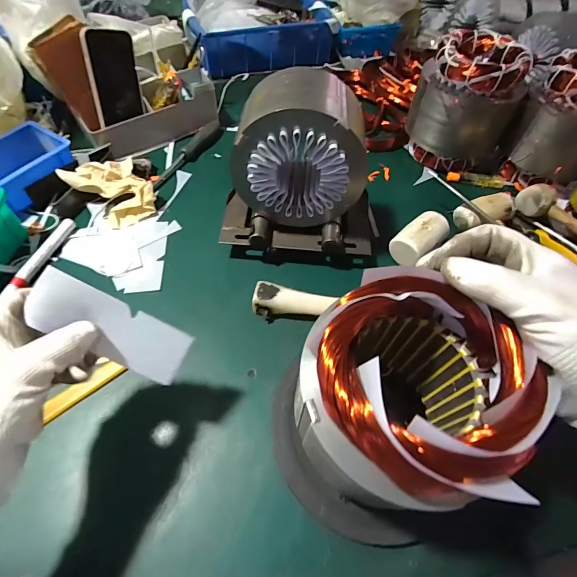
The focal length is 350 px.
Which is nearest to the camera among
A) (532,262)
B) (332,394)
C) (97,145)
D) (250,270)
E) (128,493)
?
(332,394)

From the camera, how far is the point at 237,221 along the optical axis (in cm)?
47.8

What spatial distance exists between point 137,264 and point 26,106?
0.357m

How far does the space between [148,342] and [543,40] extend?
2.789 feet

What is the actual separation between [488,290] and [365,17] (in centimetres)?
85.8

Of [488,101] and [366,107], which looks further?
[366,107]

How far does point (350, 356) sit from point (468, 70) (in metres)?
0.491

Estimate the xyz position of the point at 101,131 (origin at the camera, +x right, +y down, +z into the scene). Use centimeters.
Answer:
(-29.1, -24.5, 55.0)

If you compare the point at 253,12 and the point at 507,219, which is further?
the point at 253,12

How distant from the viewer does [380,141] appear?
25.65 inches

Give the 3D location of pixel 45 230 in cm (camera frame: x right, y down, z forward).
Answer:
(-34.5, -8.3, 50.0)

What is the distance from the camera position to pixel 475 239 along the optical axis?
23.3cm

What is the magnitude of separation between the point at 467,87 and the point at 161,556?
657 mm

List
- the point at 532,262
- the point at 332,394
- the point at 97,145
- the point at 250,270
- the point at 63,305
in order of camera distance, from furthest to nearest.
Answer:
the point at 97,145, the point at 250,270, the point at 63,305, the point at 532,262, the point at 332,394

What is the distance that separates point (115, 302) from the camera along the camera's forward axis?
0.920 ft

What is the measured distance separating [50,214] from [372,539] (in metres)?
0.569

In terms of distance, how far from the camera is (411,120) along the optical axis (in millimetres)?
579

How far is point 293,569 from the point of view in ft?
0.991

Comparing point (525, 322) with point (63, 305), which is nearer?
point (525, 322)

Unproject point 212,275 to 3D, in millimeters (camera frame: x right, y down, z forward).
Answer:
(-101, -18, 469)

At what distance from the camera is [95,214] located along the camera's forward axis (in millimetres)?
516

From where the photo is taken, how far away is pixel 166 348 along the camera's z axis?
0.295 m

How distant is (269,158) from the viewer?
37.6 cm
